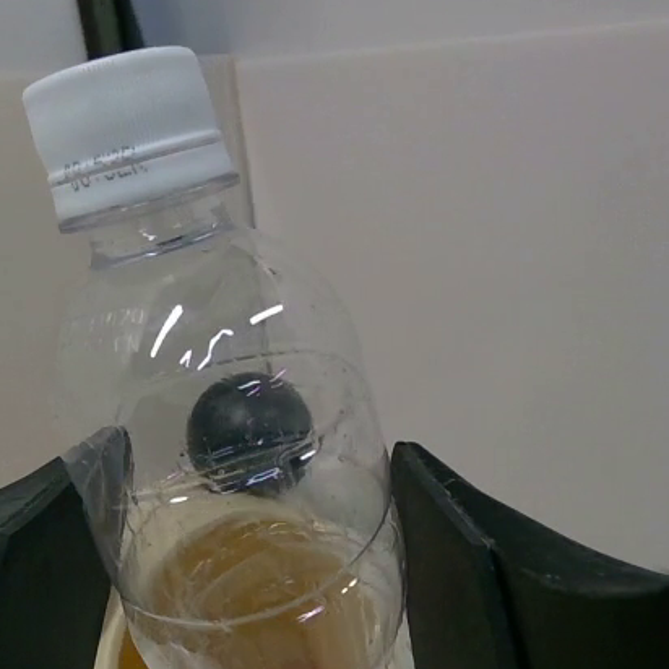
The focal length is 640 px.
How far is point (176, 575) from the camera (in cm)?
12.1
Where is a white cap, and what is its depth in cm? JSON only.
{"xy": [125, 127], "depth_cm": 9.8}
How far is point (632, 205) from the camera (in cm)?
48.2
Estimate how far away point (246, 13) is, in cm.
64.0
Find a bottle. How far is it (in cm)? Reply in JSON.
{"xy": [241, 509], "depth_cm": 12.2}
